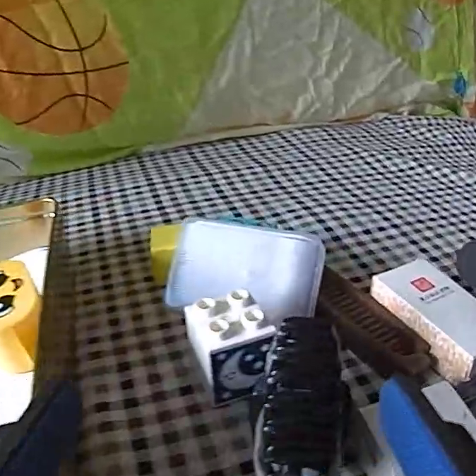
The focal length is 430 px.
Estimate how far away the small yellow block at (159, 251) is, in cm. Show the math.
Actual span ~ 3.3 cm
Endpoints: (153, 275), (167, 224)
Span in the image = sqrt((167 - 153)**2 + (275 - 224)**2) = 53 px
Depth = focal length * actual span / span in the image = 430 * 3.3 / 53 = 26.8 cm
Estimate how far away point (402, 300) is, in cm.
21.0
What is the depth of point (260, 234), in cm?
22.4
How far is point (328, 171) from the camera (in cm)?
41.5
